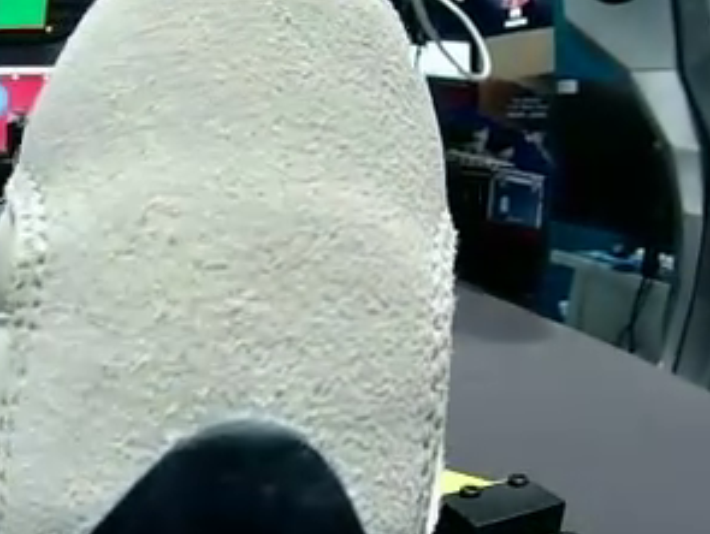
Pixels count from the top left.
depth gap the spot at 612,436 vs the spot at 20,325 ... 17.5cm
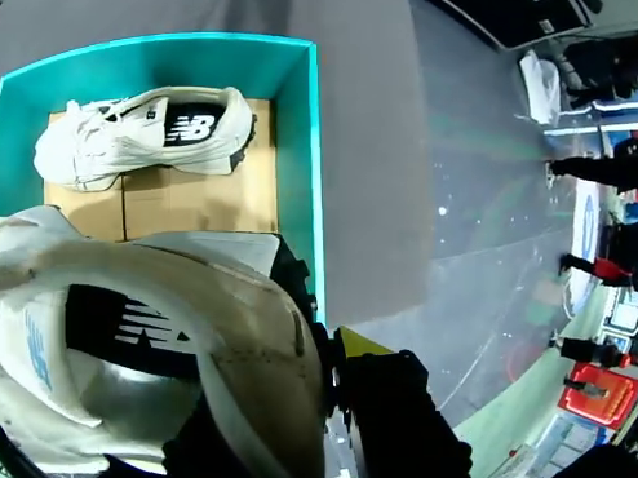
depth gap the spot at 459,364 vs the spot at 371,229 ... 139.2cm
